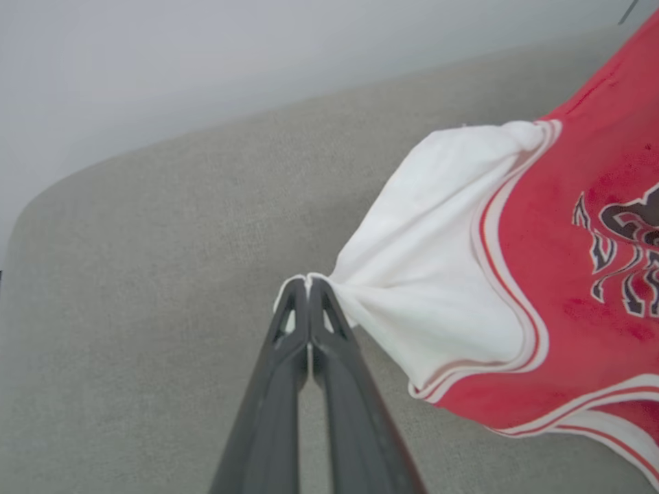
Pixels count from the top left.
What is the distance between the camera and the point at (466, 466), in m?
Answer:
~0.234 meters
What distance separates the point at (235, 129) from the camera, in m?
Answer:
~0.382 meters
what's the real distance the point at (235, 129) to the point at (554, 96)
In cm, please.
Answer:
~36.0 centimeters
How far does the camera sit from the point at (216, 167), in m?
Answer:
~0.359 meters
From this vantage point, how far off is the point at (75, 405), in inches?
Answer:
~10.1 inches
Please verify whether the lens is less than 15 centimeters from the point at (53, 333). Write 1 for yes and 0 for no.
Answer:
0
